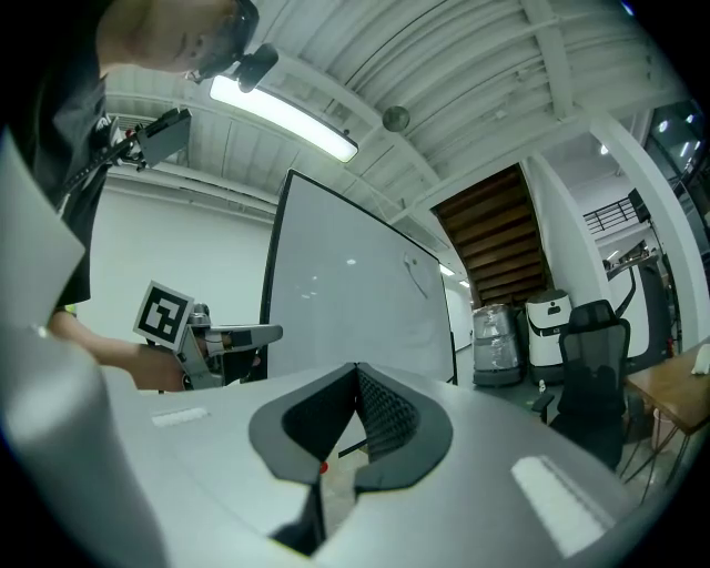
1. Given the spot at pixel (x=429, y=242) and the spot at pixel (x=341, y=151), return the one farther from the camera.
spot at pixel (x=429, y=242)
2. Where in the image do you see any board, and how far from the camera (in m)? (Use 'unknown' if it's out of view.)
(x=356, y=293), 0.56 m
